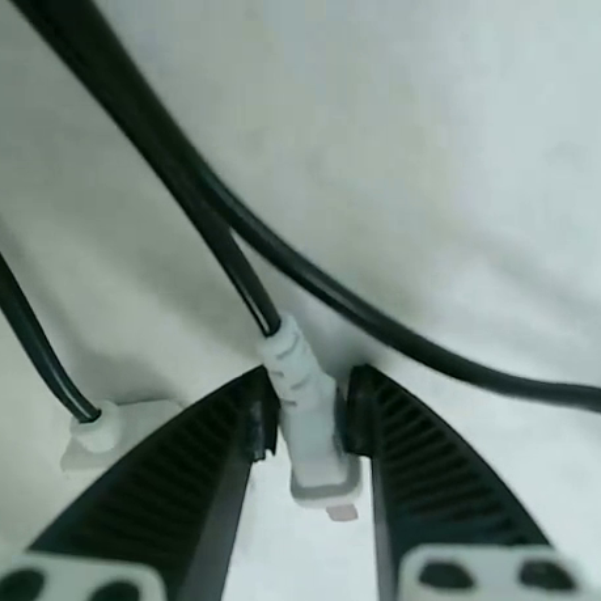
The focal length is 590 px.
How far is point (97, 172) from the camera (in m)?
0.10
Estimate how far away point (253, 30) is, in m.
0.08
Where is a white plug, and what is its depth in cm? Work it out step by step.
Location: (324, 472)
Opposite edges: (281, 425), (341, 411)
Apparent size = √((341 - 281)² + (425 - 411)²) = 62 px
Actual size ≈ 1.3 cm
Distance from the camera = focal length × actual size / apparent size = 590 × 1.3 / 62 = 12.4 cm
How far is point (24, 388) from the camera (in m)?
0.15
